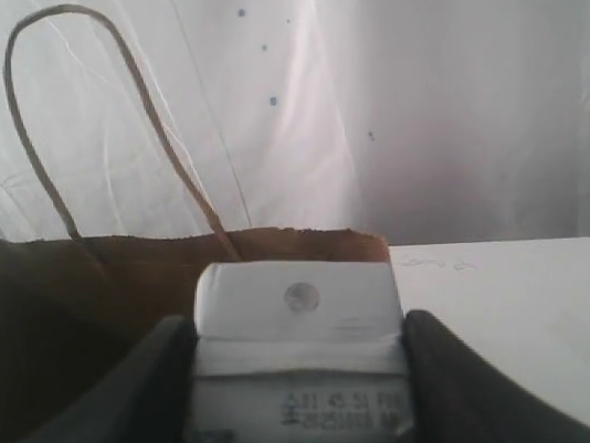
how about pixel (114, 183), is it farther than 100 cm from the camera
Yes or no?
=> No
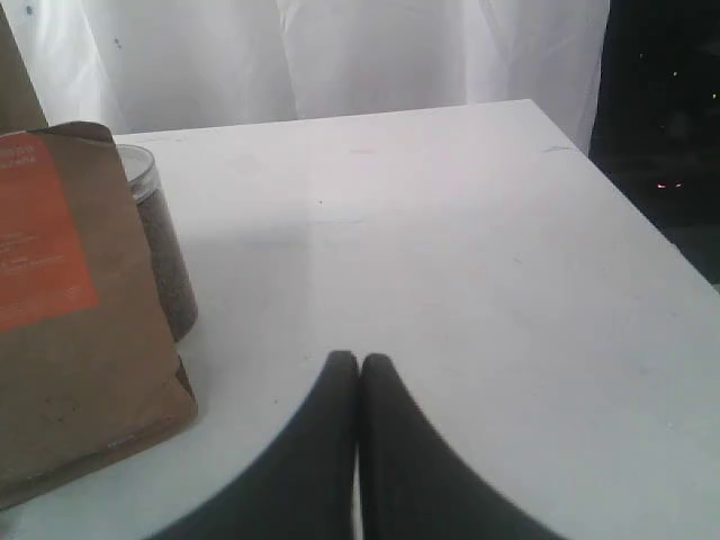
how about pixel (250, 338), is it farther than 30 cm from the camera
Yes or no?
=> Yes
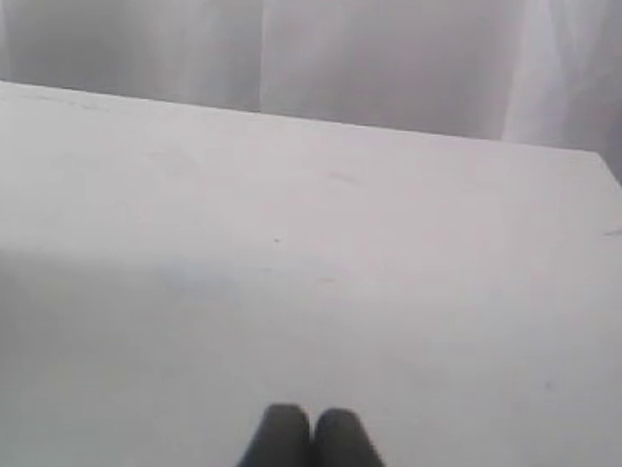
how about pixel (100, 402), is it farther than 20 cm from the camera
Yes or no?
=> Yes
